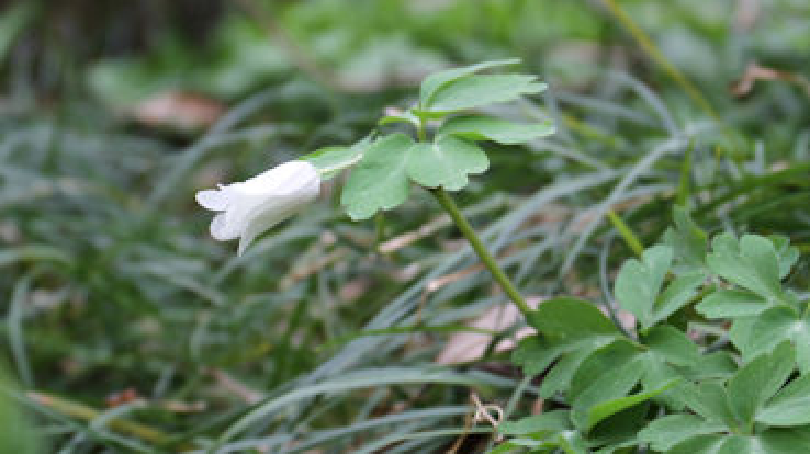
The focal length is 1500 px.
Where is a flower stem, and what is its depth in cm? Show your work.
Pixel: (481, 251)
Opposite edges: (435, 189), (530, 314)
Size in the image = √((530 − 435)² + (314 − 189)²) = 157 px
True size ≈ 2.8 cm
Distance from the camera = focal length × true size ÷ size in the image = 1500 × 2.8 ÷ 157 = 26.8 cm
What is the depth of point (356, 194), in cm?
24.8
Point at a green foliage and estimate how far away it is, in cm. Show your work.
Pixel: (442, 150)
Opposite edges: (341, 198), (536, 77)
Size in the image = √((536 − 341)² + (198 − 77)²) = 229 px
True size ≈ 3.9 cm
Distance from the camera = focal length × true size ÷ size in the image = 1500 × 3.9 ÷ 229 = 25.5 cm
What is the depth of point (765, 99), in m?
0.516
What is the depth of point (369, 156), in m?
0.253
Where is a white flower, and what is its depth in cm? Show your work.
Pixel: (260, 200)
Opposite edges: (209, 227), (319, 176)
Size in the image = √((319 − 209)² + (227 − 176)²) = 121 px
True size ≈ 2.0 cm
Distance from the camera = focal length × true size ÷ size in the image = 1500 × 2.0 ÷ 121 = 24.8 cm
